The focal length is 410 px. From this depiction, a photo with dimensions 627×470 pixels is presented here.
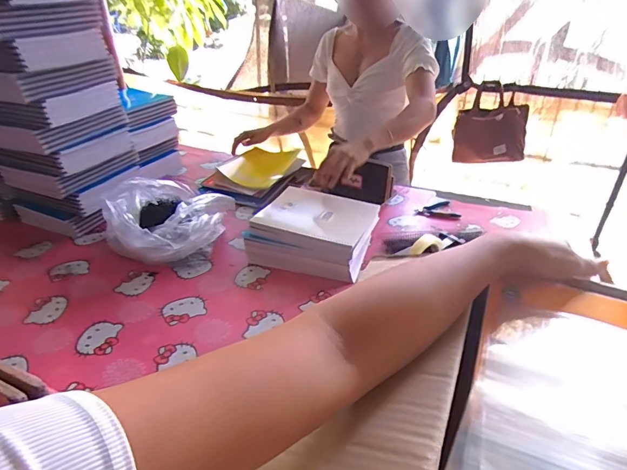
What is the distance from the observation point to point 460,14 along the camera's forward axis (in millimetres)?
1578

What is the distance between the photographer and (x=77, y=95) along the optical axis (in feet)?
2.988

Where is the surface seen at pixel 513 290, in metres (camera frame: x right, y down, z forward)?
(0.198, 0.055, 0.400)

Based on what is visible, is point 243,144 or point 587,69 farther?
point 587,69

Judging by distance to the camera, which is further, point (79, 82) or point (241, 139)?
point (241, 139)

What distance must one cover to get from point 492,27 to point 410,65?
66.0 cm

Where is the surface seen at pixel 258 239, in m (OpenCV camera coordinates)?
(-0.127, 0.009, 0.929)

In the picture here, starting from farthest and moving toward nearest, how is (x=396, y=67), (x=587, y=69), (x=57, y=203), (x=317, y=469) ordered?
(x=587, y=69) → (x=396, y=67) → (x=57, y=203) → (x=317, y=469)

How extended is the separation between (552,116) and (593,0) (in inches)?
18.12

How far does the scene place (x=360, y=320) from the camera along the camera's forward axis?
0.291 m

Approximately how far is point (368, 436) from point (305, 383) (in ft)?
0.251

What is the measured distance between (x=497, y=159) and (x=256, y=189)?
997 millimetres

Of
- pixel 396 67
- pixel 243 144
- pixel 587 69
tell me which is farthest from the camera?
pixel 587 69

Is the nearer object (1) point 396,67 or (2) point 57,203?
(2) point 57,203

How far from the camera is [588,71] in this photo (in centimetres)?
154.8

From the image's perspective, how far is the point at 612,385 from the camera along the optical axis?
1.035 ft

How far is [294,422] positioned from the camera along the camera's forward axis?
9.66 inches

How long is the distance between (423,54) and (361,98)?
216 mm

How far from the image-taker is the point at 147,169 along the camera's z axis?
1.297 meters

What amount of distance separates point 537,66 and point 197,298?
168.8 cm

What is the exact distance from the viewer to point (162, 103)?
1.296 m

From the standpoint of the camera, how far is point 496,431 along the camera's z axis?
0.906 feet

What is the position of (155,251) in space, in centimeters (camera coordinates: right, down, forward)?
(-33.3, 3.5, 85.4)
